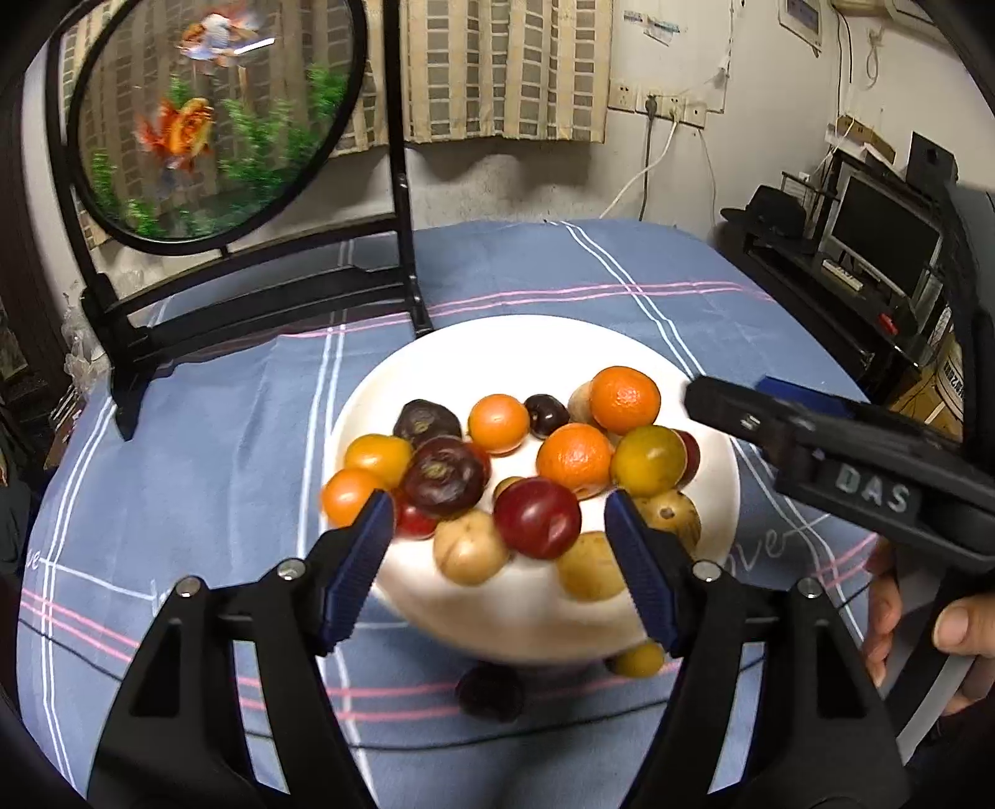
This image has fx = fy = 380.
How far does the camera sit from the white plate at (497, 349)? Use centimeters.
30.1 cm from the camera.
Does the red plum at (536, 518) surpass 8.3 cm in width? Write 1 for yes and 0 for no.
0
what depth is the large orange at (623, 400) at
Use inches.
The large orange at (623, 400) sits about 8.0 in away.
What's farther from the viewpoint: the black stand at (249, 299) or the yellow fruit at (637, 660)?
The black stand sits farther back.
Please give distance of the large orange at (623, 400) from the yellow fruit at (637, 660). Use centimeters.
Somewhere around 14.0 cm.
